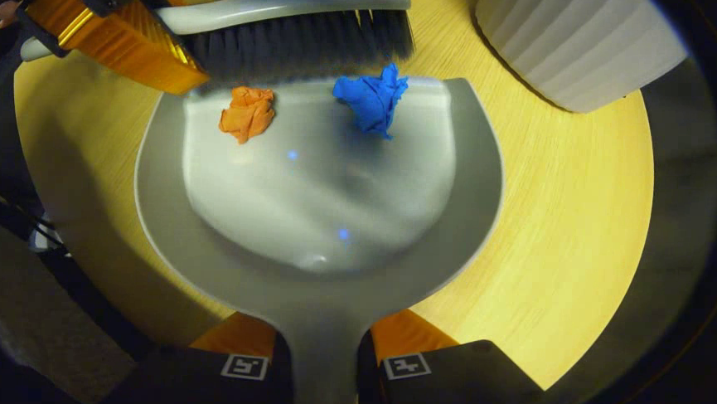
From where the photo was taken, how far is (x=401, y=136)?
17.1 cm

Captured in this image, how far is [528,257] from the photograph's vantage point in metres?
0.176

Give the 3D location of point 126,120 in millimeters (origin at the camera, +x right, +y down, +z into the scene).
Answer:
(-201, -76, 154)

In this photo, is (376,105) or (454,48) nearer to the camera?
(376,105)

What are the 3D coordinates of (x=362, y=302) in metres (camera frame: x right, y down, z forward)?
(0.003, 0.057, 0.124)

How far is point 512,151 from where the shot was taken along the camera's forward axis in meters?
0.187

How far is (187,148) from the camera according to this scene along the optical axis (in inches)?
6.10

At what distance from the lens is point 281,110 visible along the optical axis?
0.166 metres

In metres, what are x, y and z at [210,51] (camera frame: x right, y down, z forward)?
(-0.082, -0.096, 0.110)

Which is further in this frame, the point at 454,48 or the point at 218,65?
the point at 454,48

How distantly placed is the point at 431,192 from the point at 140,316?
24.3 centimetres

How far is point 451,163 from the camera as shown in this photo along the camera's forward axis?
168 millimetres

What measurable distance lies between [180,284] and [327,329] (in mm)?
116

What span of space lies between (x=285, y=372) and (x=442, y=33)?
298 mm

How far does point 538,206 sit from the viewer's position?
0.601 ft

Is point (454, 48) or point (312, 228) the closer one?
point (312, 228)

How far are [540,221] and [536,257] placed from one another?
33 millimetres

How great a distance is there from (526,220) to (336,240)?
0.487ft

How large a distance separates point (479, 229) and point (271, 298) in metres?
0.113

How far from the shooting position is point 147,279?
14.3 cm

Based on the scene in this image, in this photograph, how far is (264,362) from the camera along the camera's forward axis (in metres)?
0.070
